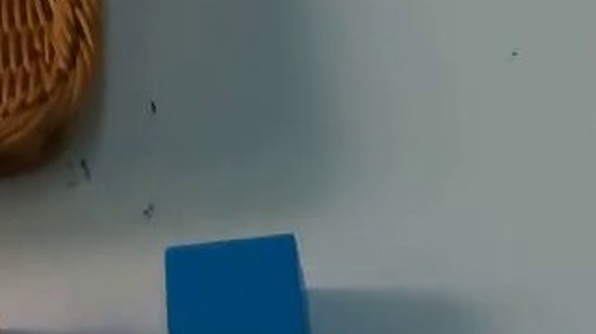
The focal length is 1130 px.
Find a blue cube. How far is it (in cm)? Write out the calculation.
Position in the image: (240, 323)
Opposite edges: (167, 330), (308, 318)
Size in pixels = √((308 − 167)² + (330 − 318)²) = 142 px
Physical size ≈ 5.0 cm
Distance = focal length × physical size ÷ size in pixels = 1130 × 5.0 ÷ 142 = 39.8 cm
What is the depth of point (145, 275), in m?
0.472
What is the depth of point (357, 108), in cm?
51.0
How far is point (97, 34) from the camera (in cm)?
45.9
